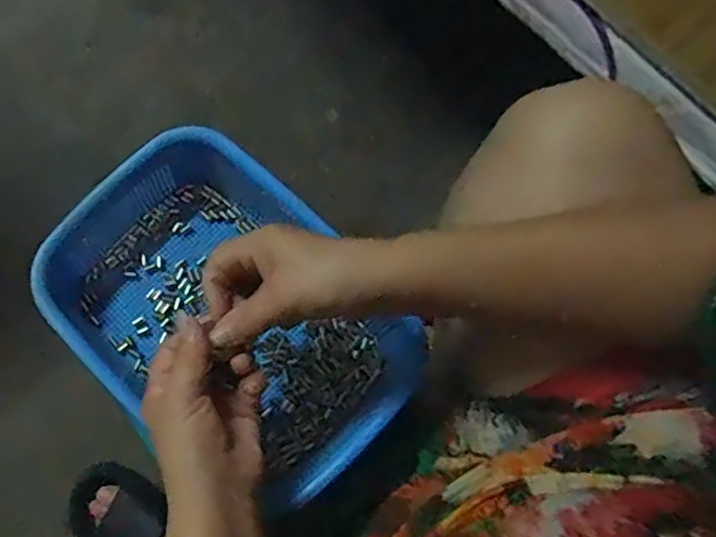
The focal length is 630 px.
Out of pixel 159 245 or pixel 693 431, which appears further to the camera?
pixel 159 245

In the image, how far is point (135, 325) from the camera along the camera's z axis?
0.522 meters

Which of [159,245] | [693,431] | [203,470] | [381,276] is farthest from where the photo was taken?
[159,245]

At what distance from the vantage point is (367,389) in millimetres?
539

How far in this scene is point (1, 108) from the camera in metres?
0.853

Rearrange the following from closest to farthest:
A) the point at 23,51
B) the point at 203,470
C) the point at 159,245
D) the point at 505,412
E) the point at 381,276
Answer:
the point at 203,470
the point at 381,276
the point at 505,412
the point at 159,245
the point at 23,51

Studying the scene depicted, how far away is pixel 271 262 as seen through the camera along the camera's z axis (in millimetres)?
400

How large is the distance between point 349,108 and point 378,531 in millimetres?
561

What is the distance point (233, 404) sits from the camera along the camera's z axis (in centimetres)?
42.0

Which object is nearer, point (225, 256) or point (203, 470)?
point (203, 470)

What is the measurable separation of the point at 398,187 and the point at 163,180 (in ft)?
1.336

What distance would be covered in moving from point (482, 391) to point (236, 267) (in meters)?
0.232

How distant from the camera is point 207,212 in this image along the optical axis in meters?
0.562

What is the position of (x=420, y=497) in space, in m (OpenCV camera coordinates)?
(0.046, 0.181, 0.503)

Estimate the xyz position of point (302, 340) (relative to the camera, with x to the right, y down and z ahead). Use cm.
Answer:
(-5.0, 6.2, 54.5)

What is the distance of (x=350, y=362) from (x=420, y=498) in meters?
0.122

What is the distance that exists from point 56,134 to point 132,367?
544mm

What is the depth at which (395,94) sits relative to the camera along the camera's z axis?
0.828 m

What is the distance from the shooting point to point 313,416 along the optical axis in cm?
52.7

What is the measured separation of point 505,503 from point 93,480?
1.596ft

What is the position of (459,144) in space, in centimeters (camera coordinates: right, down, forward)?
(11.1, -14.5, 81.1)

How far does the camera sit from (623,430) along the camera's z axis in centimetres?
44.8

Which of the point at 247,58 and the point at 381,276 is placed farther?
the point at 247,58
